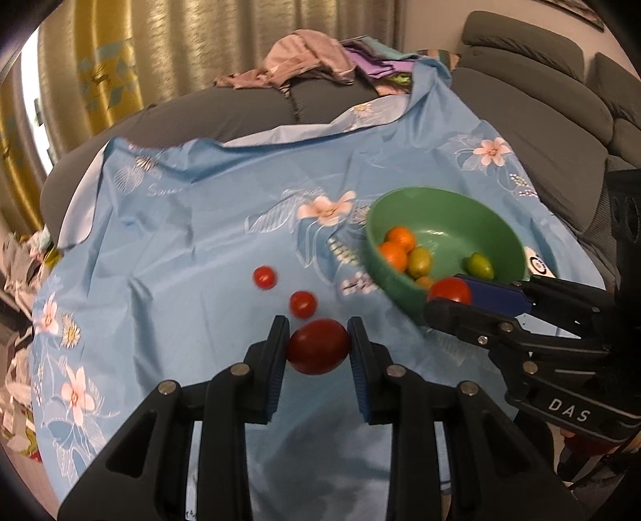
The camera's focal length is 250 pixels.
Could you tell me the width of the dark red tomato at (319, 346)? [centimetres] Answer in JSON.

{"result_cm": 2.9}

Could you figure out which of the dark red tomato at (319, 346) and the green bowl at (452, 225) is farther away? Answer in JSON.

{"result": "green bowl"}

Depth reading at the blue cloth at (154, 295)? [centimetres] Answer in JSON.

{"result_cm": 28.6}

